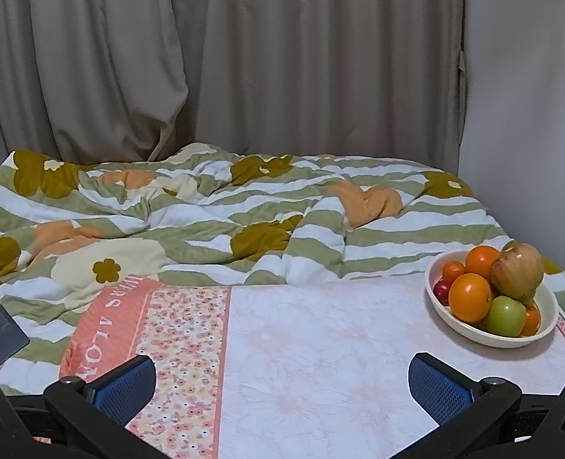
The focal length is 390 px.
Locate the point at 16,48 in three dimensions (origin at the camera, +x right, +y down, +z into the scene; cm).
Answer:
(-103.0, -74.1, 117.5)

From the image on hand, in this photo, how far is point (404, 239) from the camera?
3.300 ft

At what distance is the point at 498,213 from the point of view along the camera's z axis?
1.28 meters

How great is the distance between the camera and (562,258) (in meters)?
0.94

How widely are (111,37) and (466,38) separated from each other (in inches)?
52.63

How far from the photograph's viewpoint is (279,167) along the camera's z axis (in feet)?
4.60

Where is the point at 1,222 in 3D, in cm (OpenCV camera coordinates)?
(-84.2, -4.2, 97.4)

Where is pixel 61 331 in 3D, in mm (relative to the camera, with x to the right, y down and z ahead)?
(-464, 203, 715)

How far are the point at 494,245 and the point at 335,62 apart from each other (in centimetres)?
93.7

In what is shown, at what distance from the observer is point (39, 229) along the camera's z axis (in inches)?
37.27

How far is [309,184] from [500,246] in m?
0.62

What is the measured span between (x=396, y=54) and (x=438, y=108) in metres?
0.29

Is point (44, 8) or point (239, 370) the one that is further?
point (44, 8)

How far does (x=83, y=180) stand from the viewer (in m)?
1.10

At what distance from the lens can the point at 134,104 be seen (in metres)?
1.34

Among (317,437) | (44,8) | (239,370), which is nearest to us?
(317,437)

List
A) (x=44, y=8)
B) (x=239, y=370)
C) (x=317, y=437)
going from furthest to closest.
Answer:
(x=44, y=8), (x=239, y=370), (x=317, y=437)

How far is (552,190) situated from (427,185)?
1.382 feet

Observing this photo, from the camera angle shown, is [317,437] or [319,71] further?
[319,71]

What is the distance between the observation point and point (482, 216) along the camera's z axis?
3.499 ft

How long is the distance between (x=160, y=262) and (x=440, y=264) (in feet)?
2.04

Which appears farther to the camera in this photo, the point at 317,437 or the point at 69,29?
the point at 69,29

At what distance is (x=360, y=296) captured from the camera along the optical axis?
0.52 m
